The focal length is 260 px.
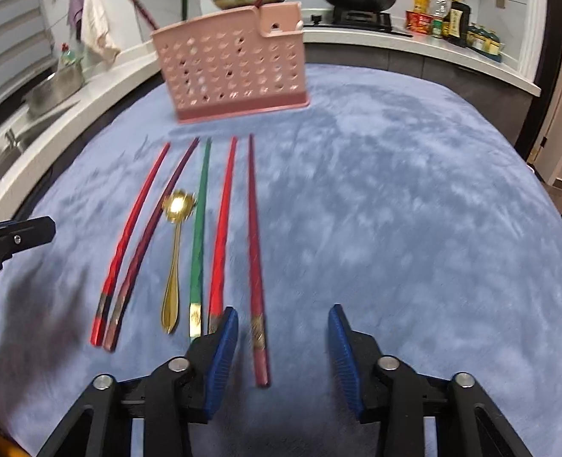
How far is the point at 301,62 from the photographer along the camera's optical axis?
0.911 feet

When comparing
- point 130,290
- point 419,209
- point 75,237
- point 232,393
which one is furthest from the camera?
point 75,237

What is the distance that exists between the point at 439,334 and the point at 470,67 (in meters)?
0.927

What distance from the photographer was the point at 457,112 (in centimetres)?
29.9

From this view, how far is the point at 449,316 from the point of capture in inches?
5.01

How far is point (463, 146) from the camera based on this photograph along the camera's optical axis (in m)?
0.235

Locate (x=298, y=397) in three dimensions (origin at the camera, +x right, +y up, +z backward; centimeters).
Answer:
(0.8, -8.4, -11.3)

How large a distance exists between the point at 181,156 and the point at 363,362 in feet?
0.871

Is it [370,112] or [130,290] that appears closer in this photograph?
[130,290]

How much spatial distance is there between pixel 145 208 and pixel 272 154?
128mm

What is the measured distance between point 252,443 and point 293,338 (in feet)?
0.205

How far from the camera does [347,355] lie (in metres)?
0.080

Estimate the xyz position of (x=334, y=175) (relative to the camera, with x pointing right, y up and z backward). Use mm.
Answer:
(45, 44, -215)

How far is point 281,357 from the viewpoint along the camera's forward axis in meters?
0.128

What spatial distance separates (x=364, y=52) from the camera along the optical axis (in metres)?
0.662

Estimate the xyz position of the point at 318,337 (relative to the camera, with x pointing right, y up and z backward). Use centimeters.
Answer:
(2.0, -5.9, -13.3)

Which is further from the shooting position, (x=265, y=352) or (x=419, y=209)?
(x=419, y=209)

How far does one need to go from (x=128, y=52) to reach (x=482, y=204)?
1080 mm

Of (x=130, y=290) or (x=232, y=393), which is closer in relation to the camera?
(x=232, y=393)

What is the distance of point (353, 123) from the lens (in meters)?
0.269

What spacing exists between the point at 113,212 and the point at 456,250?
0.966ft

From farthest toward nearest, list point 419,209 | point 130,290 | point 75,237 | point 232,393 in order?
point 75,237 > point 419,209 > point 130,290 > point 232,393

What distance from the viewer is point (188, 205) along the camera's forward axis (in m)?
0.204
